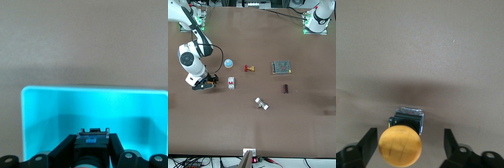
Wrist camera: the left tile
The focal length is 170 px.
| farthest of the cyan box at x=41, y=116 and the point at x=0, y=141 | The point at x=0, y=141. |
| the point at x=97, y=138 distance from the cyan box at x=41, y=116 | 8.1cm. |
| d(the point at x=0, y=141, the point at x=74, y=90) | 14.1cm. |
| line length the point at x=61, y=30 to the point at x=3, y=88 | 12.0cm. |
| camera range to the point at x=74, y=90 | 23.0cm. |
